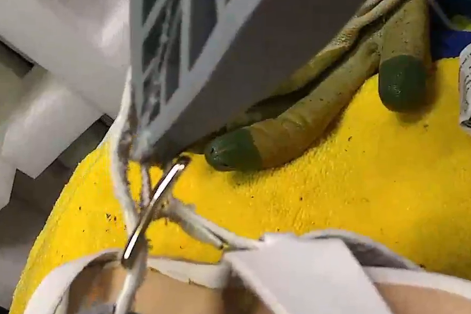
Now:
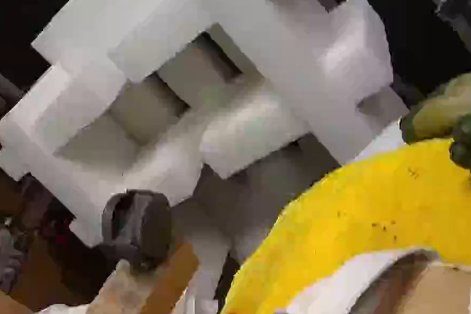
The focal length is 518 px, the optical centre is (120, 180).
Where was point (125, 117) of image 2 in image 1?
out of view
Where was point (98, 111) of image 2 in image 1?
out of view
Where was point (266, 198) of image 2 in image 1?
hidden
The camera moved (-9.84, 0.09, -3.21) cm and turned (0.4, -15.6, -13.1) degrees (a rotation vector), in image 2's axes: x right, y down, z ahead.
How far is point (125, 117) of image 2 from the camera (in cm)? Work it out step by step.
Match in image 1: out of view, so can't triangulate
Estimated depth ≈ 135.7 cm
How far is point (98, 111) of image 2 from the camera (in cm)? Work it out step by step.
Match in image 1: out of view, so can't triangulate
Estimated depth ≈ 108.5 cm
